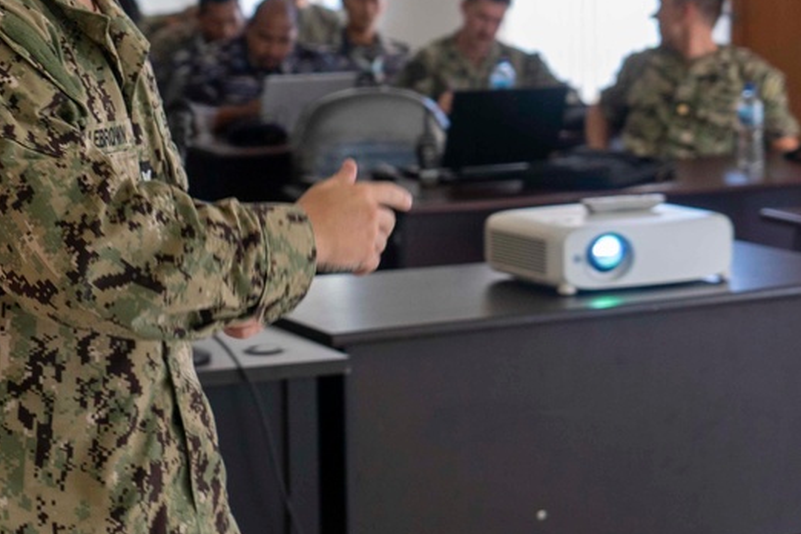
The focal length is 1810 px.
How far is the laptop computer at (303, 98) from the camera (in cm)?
650.8
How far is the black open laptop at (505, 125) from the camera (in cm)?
498.8
